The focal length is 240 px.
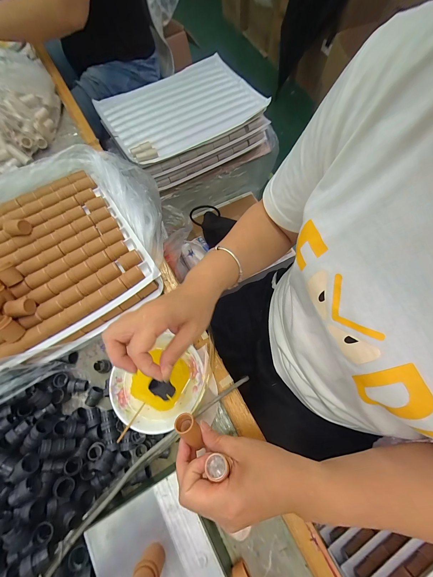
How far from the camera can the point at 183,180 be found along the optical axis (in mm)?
772

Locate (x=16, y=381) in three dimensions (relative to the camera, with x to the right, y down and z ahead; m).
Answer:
(-0.264, 0.122, 0.321)

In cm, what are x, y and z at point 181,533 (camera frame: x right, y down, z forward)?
(-3.9, 27.4, 27.2)

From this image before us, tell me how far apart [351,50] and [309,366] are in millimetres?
1735

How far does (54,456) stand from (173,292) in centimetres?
25.9

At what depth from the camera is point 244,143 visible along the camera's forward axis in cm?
79.7

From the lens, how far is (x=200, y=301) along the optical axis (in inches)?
10.53

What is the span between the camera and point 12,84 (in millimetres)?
545

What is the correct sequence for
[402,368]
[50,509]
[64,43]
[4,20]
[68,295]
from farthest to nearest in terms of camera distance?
[64,43], [4,20], [68,295], [50,509], [402,368]

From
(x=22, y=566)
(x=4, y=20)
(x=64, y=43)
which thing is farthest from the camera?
(x=64, y=43)

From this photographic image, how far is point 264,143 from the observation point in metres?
0.84

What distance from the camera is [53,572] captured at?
0.26 meters

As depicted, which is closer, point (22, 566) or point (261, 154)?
point (22, 566)

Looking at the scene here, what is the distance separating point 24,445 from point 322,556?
38.1 centimetres

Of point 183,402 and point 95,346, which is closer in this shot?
point 183,402

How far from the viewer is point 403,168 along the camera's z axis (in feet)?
0.56

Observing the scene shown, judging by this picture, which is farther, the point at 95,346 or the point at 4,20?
the point at 4,20

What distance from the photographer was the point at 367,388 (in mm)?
217

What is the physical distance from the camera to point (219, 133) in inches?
27.68

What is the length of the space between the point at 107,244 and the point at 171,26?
143.0 centimetres

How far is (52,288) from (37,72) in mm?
551

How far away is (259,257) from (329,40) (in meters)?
1.81

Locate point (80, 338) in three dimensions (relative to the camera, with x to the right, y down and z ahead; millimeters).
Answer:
(-214, 78, 382)
